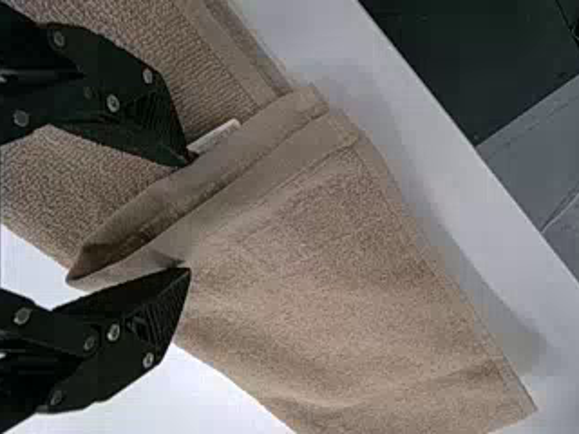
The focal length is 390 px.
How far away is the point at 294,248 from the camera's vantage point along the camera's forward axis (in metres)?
0.220

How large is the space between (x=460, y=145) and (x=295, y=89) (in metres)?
0.090

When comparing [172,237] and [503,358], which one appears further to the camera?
[503,358]

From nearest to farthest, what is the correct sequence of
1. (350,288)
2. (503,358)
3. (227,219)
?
(227,219) < (350,288) < (503,358)

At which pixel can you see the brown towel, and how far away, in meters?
(328, 290), 0.237 meters

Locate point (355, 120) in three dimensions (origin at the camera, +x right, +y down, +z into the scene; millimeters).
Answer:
(33, -48, 193)

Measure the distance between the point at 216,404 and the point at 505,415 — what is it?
23.8 cm

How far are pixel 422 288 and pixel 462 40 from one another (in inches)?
20.15

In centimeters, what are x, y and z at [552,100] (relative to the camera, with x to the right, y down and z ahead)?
(69.4, -30.8, 96.5)

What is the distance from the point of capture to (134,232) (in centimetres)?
21.7

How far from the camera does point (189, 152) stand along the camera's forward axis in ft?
0.642

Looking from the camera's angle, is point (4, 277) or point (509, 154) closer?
point (4, 277)

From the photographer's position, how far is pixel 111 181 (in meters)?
0.211

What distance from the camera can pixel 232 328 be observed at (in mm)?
260

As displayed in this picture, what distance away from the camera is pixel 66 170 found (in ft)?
0.679

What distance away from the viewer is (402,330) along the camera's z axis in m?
0.258

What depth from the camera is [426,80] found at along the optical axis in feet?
2.057

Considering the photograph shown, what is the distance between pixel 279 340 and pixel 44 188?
16.4 cm
